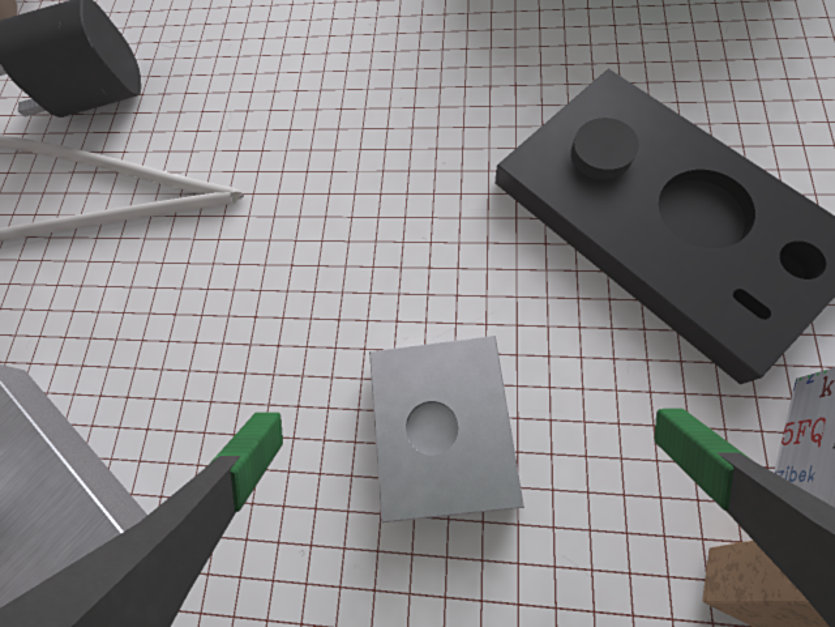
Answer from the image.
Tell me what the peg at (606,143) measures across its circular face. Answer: 2.6 cm
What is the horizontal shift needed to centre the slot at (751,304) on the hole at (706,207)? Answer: 4.2 cm
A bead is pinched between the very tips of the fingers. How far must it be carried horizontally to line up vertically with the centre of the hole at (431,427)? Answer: 1.2 cm
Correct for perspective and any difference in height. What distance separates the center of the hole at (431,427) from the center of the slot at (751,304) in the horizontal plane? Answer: 12.5 cm
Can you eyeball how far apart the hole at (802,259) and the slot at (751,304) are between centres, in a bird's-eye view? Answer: 2.7 cm
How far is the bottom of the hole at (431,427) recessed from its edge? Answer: 0.4 cm
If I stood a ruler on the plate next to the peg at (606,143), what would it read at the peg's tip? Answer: 0.7 cm
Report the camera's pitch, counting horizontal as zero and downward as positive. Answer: 70 deg
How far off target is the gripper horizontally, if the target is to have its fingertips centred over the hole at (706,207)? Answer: 13.1 cm
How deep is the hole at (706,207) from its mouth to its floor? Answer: 0.7 cm
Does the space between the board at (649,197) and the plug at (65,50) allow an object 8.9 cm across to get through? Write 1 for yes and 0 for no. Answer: 1
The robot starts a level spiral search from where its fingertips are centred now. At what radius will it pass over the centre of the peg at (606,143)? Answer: 13.0 cm
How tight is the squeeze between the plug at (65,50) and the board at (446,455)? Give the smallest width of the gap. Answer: 19.2 cm
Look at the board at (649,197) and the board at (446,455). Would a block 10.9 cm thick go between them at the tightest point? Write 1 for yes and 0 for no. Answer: 0
